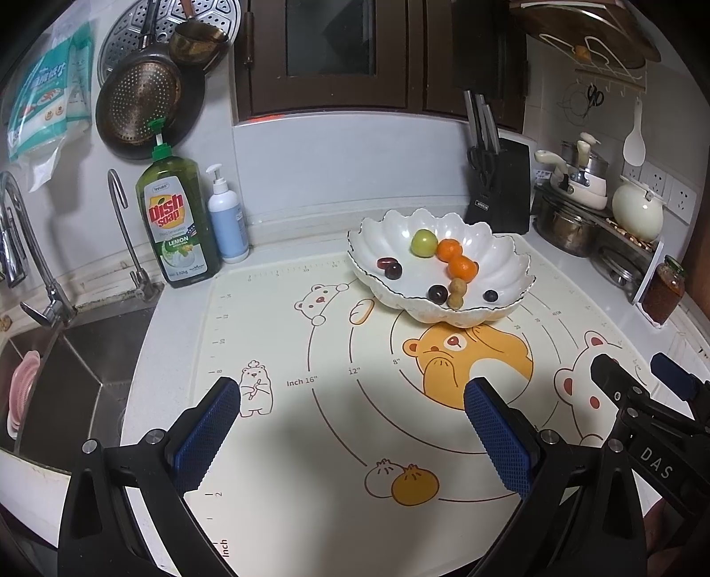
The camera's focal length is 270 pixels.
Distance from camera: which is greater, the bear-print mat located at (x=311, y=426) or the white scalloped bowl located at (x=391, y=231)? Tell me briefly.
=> Looks like the white scalloped bowl.
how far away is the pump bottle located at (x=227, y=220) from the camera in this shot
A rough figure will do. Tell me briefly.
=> 425 mm, roughly.
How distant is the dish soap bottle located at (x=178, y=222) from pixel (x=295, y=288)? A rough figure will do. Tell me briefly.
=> My estimate is 224 mm.
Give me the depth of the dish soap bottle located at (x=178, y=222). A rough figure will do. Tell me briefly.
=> 358 mm or so.
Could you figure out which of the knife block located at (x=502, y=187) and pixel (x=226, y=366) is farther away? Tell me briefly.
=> The knife block located at (x=502, y=187) is further away.
